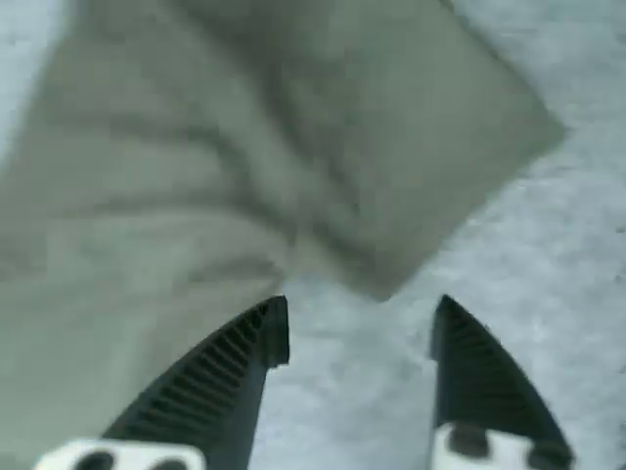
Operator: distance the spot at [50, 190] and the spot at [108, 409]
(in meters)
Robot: 0.123 meters
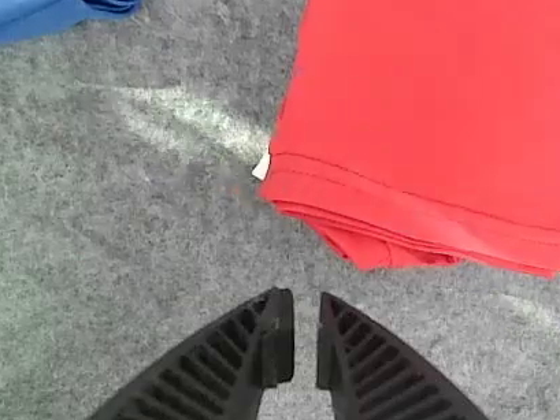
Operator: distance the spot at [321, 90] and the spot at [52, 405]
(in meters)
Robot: 0.175 meters
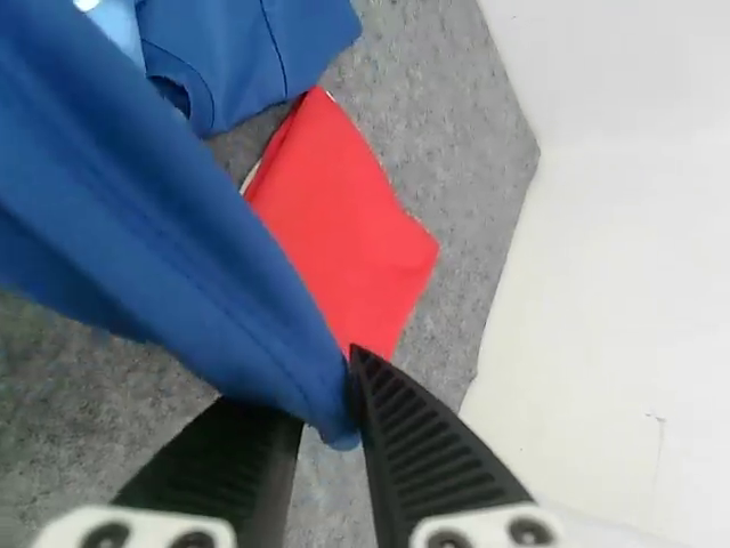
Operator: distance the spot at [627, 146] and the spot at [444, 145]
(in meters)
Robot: 0.269 meters
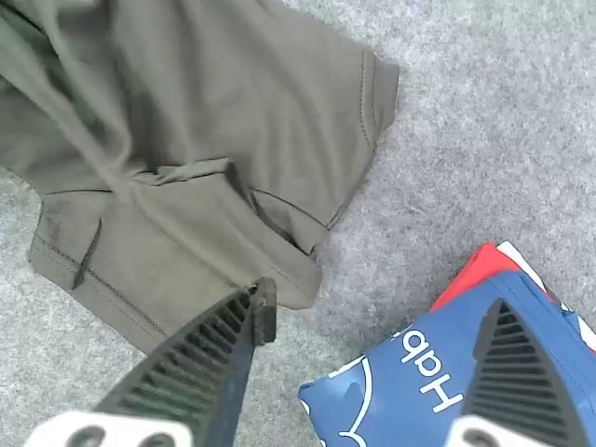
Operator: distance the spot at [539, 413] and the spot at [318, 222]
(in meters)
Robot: 0.200 meters
